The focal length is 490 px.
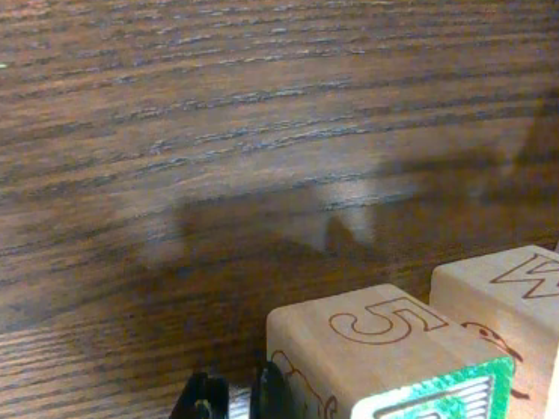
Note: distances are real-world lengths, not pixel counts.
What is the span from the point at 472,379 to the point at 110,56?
0.248 feet

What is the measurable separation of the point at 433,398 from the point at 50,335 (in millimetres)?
63

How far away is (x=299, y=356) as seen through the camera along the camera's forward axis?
0.085 metres

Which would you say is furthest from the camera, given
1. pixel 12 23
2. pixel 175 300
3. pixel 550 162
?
pixel 550 162

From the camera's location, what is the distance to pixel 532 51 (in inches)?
4.28

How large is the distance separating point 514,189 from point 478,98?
2.4 centimetres

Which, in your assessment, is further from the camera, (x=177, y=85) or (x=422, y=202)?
(x=422, y=202)

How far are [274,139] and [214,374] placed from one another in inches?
1.87

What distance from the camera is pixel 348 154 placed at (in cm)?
9.6

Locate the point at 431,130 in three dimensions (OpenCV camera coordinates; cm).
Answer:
(3.0, -1.6, 10.3)

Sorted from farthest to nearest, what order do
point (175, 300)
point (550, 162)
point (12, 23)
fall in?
1. point (550, 162)
2. point (175, 300)
3. point (12, 23)

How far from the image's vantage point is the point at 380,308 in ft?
0.313

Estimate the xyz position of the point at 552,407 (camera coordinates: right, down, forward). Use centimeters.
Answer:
(4.7, 3.5, 9.0)

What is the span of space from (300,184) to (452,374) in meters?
0.041

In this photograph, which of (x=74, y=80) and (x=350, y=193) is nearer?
(x=74, y=80)

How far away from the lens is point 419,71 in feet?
0.323

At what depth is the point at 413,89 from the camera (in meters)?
0.099

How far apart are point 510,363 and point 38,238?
3.11 inches

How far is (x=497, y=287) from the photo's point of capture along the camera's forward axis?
0.101 meters

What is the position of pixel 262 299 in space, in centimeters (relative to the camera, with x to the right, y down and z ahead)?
(-0.4, 1.8, 9.6)

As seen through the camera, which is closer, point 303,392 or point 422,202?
point 303,392

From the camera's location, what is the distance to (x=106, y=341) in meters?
0.085

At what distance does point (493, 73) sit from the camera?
106 mm
